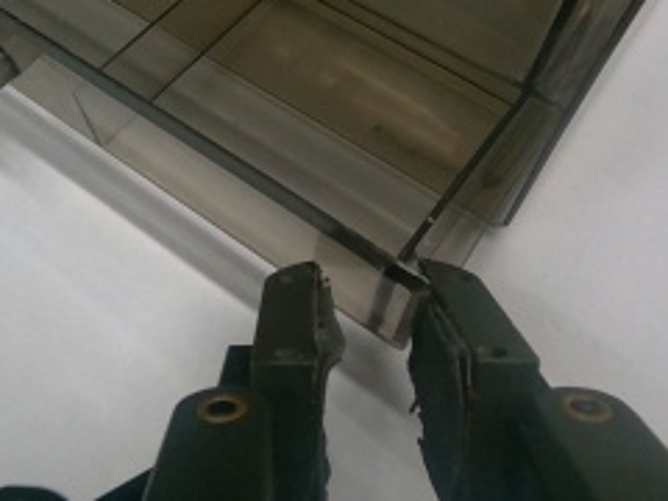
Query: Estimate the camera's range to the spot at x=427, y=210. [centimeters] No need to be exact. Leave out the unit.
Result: 13
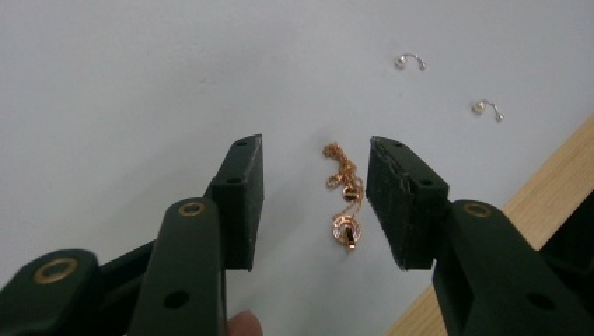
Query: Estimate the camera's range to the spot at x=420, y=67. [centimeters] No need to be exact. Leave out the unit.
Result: 16
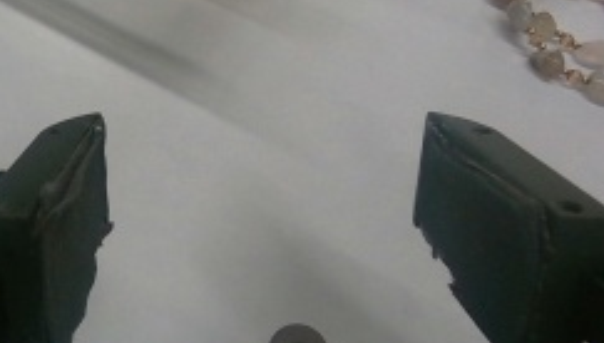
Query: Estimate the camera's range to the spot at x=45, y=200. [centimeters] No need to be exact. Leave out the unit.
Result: 6
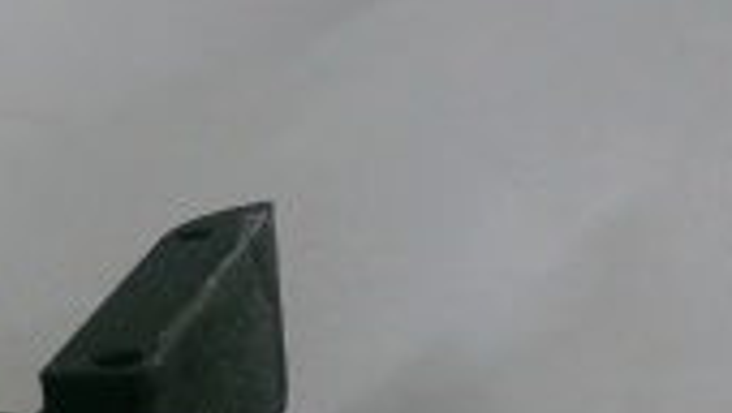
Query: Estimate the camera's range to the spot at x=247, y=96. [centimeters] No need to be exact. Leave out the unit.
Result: 16
